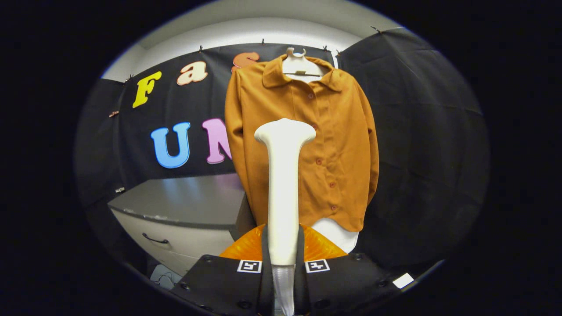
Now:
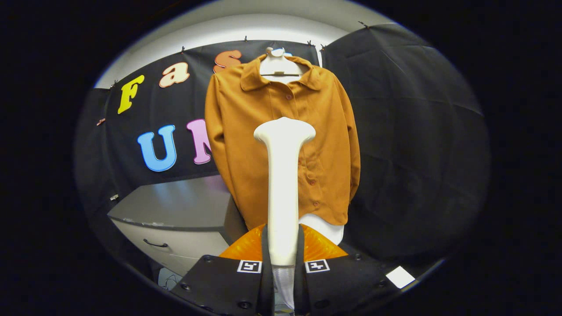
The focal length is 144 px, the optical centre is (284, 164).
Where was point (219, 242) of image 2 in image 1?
[227, 241]
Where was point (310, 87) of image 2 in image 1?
[331, 88]
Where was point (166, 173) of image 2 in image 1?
[177, 170]
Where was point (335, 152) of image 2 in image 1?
[355, 154]
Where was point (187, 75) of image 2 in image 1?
[205, 74]
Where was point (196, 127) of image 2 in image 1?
[211, 126]
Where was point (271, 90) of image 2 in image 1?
[293, 88]
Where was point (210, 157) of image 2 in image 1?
[224, 157]
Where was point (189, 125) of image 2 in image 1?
[204, 124]
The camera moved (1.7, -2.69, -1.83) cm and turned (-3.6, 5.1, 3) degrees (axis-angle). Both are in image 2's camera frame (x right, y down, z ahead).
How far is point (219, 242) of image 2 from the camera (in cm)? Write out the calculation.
Match in image 1: (227, 241)
Lens distortion: too large to triangulate
Estimated depth ≈ 24.4 cm
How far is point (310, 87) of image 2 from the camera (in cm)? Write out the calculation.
Match in image 1: (331, 88)
Lens distortion: too large to triangulate
Estimated depth ≈ 34.9 cm
